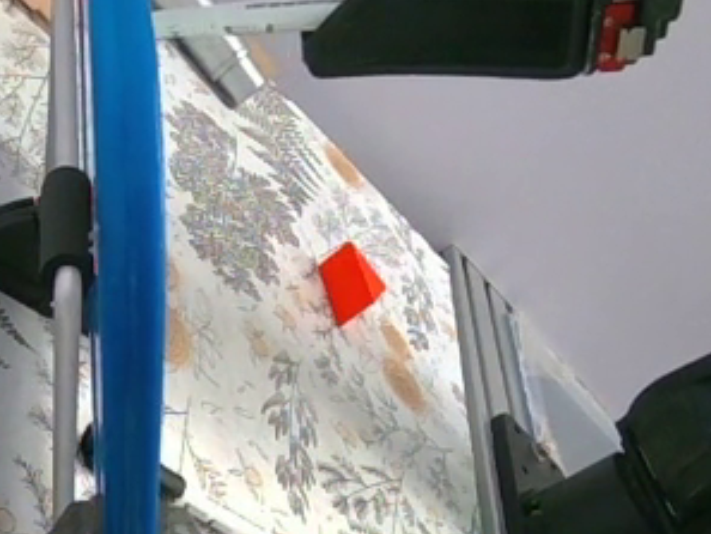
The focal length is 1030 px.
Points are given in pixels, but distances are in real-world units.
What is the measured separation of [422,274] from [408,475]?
25.1 centimetres

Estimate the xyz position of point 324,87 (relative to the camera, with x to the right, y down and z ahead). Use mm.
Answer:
(-28, -132, 799)

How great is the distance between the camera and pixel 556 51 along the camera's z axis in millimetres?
332

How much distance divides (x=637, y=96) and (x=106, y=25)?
0.774 meters

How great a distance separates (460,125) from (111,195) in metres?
0.757

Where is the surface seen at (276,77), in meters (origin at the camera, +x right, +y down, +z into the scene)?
(-0.063, -0.139, 0.790)

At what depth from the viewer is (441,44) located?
0.335 metres

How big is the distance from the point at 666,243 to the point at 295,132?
0.330 meters

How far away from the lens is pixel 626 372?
0.945 m

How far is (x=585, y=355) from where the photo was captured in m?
0.938

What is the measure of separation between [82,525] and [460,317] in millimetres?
665

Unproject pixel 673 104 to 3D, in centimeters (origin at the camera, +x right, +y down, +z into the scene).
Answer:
(22.3, -11.4, 83.0)

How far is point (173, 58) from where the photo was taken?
633mm

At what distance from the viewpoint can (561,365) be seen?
3.037 ft

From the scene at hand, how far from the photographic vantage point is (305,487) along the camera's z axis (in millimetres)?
446

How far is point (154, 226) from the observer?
8.6 centimetres

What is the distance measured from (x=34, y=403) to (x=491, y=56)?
0.593ft

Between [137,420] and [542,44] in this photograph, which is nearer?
[137,420]

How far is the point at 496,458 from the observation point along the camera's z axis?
2.126ft
